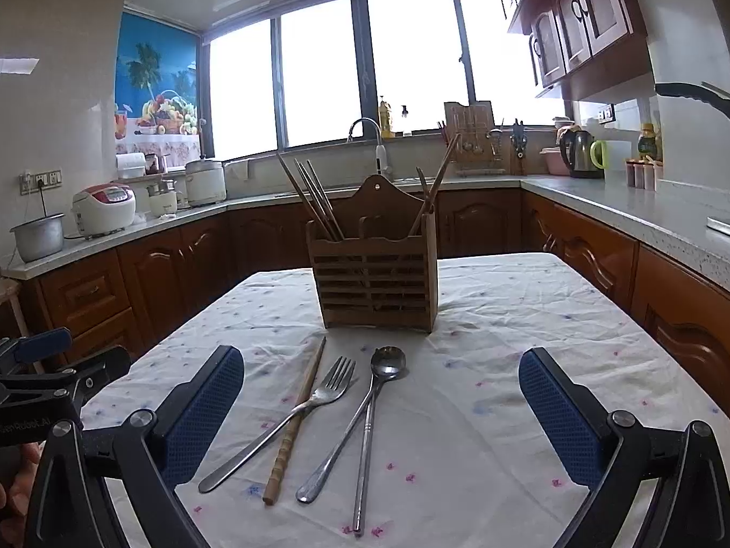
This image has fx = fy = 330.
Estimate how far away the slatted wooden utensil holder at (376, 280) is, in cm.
42.1
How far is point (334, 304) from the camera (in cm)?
41.4
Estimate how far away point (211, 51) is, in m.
2.101
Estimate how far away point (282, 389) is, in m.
0.295
